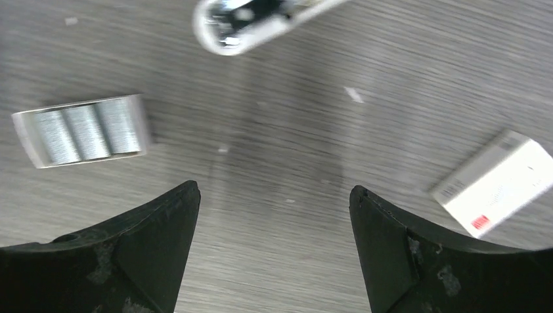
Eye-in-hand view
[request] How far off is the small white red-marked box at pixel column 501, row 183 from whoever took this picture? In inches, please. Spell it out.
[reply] Six inches.
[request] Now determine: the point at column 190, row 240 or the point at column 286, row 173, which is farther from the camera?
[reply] The point at column 286, row 173.
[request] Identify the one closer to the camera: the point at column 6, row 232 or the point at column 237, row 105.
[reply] The point at column 237, row 105.
